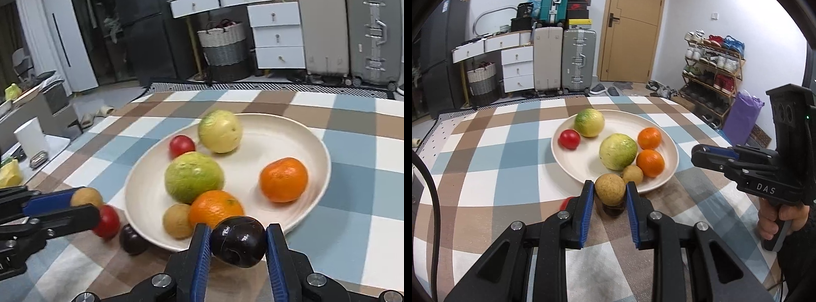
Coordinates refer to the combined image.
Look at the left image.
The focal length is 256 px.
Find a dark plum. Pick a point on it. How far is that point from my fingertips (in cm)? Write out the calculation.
Where the fingertips would meet: pixel (239, 241), depth ≈ 12.9 cm
Dark plum: pixel (238, 242), depth ≈ 10.9 cm
Forward = object depth - fingertip depth = 10.9 - 12.9 = -2.0 cm
Right of the fingertips ≈ -0.1 cm
Down from the fingertips ≈ -0.5 cm
Distance = √(forward² + right² + down²) = √((-2.0)² + (-0.1)² + (-0.5)²) = 2.1 cm
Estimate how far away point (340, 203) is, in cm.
20.7
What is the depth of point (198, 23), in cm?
191.1
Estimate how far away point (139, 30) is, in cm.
184.5
